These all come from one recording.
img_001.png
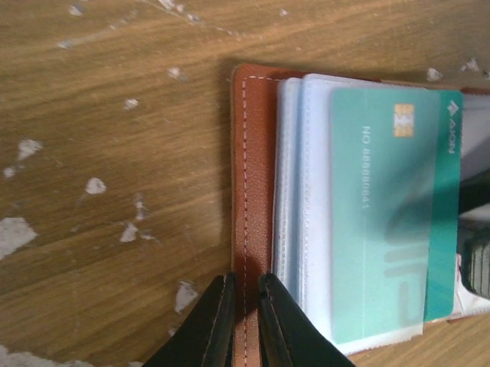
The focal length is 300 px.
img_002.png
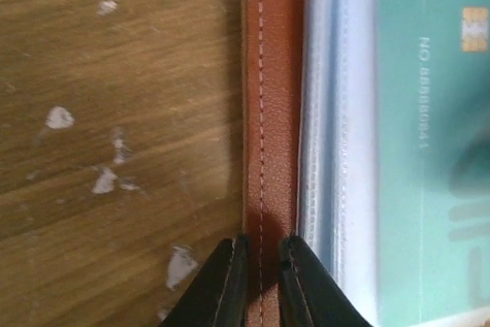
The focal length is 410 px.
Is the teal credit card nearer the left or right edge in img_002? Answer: right
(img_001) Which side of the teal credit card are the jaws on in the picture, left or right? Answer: left
